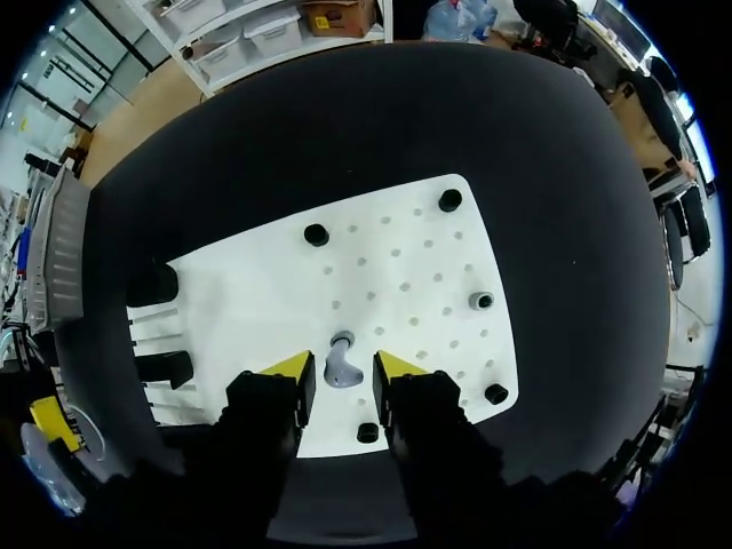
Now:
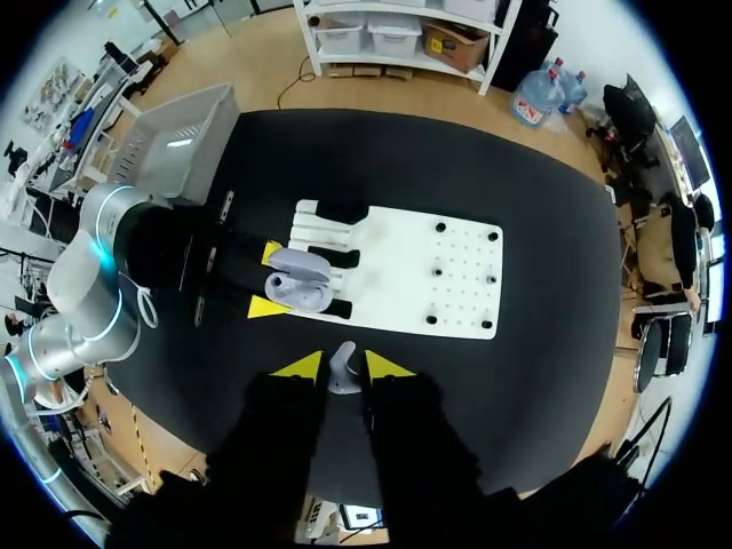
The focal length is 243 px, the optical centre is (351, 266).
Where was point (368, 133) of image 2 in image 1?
[188, 134]
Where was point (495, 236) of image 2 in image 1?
[454, 196]
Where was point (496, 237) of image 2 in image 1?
[458, 198]
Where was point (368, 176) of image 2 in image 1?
[189, 199]
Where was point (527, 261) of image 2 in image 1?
[537, 219]
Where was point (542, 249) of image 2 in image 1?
[552, 186]
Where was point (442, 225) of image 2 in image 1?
[317, 229]
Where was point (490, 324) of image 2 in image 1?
[501, 390]
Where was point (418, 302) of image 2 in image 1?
[328, 406]
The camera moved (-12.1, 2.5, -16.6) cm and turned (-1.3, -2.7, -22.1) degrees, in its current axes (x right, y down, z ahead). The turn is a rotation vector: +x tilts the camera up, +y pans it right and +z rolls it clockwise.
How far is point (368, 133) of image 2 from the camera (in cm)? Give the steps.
Match in image 1: (188, 134)
Lens distortion: too large to triangulate
Depth ≈ 34.5 cm
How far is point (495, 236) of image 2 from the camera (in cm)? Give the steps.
Match in image 1: (454, 196)
Lens distortion: too large to triangulate
Depth ≈ 28.8 cm
